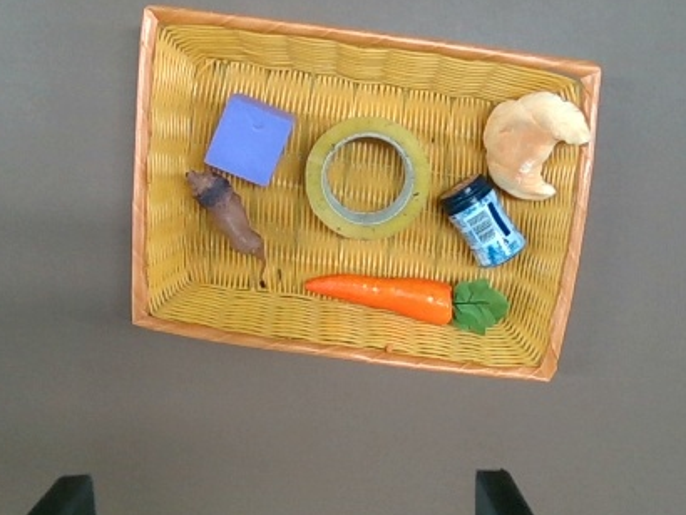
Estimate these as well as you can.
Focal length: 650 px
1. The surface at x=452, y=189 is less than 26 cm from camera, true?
no
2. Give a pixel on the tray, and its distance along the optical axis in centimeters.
x=360, y=42, 53.9 cm
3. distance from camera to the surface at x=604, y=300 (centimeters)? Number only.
64.5
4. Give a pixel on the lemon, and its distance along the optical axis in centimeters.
no lemon visible
